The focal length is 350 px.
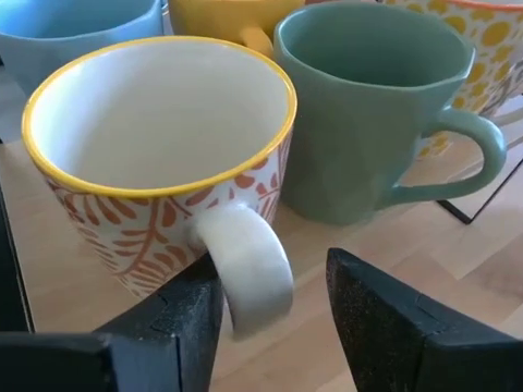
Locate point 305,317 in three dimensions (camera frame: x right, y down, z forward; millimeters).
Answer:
(41, 113, 330)

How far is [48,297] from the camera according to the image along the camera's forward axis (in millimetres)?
172

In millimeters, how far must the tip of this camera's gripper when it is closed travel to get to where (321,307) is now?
249

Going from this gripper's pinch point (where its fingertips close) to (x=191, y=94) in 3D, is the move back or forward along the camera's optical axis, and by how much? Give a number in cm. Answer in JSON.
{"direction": "forward", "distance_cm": 3.3}

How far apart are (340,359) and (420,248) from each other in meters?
0.157

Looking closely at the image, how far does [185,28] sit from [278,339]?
25.9 centimetres

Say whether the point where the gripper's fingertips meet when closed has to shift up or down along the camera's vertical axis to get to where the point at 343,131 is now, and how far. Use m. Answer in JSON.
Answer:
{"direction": "up", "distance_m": 0.048}

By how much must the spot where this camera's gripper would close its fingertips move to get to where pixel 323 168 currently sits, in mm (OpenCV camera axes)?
(26, -34, 65)

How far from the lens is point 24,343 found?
0.110ft

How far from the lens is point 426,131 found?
0.161 m

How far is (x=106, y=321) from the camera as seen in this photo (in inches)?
6.57

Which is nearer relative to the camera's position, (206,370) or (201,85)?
(206,370)

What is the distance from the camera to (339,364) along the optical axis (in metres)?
0.304

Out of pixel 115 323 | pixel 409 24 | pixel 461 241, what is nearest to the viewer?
pixel 115 323

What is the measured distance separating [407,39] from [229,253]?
0.524 feet

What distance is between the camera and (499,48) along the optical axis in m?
0.186

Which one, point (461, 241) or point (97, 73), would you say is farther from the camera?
point (461, 241)

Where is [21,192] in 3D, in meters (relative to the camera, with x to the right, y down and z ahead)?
(-0.154, -0.002, 0.218)

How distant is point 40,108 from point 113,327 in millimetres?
80

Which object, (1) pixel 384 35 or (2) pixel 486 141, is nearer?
(2) pixel 486 141

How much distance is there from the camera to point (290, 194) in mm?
207

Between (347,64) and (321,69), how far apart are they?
0.051 feet

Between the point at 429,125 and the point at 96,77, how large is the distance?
0.138 metres

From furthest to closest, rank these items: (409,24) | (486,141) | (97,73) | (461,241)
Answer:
(461,241), (409,24), (486,141), (97,73)

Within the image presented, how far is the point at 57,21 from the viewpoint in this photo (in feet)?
0.662

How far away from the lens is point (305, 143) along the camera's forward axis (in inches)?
6.67

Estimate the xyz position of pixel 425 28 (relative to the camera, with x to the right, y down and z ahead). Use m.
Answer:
(0.081, -0.083, 0.179)
